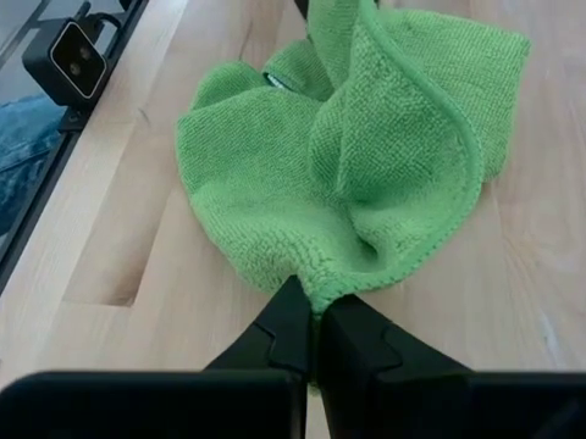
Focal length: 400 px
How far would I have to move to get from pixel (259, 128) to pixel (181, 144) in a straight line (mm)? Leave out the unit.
47

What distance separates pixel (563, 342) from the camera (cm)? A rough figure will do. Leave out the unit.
18

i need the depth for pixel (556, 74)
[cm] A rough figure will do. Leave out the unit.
25

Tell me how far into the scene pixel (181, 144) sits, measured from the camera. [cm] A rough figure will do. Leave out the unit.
23

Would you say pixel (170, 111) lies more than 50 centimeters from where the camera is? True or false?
false

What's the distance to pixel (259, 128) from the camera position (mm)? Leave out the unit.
222

